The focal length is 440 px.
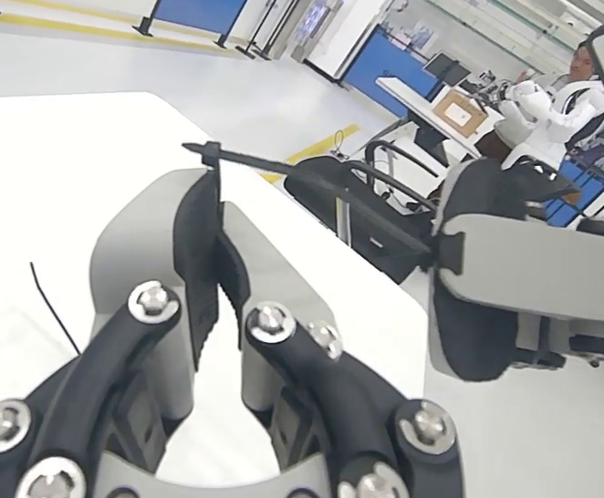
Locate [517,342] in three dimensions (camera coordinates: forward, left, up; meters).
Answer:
(0.134, -0.058, -0.025)

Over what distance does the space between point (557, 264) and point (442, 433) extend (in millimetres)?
54

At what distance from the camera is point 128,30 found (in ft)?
9.732

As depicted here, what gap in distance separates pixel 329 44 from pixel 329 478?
17.883ft

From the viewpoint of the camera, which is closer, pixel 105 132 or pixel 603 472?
pixel 105 132

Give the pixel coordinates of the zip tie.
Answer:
[259,165]

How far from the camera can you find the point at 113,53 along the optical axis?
2.599 m

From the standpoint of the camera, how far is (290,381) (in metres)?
0.081

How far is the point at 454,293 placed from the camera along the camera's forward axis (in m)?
0.109

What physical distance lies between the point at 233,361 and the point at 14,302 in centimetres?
18.9

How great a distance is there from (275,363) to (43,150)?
0.461 meters

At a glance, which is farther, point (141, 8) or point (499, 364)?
point (141, 8)

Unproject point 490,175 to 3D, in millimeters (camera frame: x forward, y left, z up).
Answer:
(124, -49, 20)

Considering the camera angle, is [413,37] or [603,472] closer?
[603,472]

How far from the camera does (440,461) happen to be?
2.99 inches

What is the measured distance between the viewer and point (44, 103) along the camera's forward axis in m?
0.493

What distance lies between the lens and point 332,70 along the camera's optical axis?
516.9 centimetres

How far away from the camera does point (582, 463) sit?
239.6 centimetres
